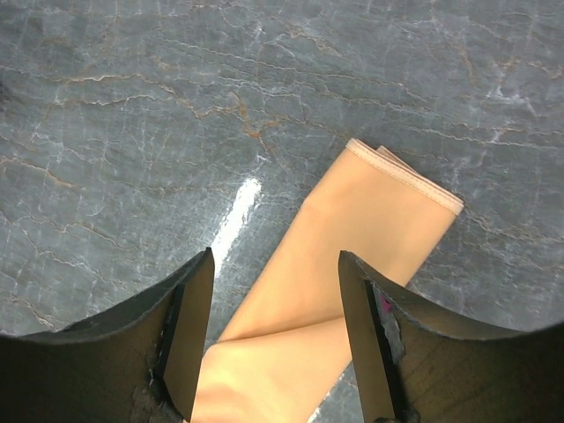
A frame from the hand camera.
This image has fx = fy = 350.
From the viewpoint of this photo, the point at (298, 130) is 26.5 cm away.
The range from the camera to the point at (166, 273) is 28.3 cm.
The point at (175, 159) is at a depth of 28.3 cm.
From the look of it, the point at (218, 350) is 25.7 cm from the camera.
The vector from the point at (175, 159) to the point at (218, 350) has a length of 15.4 cm.
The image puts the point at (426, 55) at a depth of 24.8 cm.
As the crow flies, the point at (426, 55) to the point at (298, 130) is 10.7 cm.
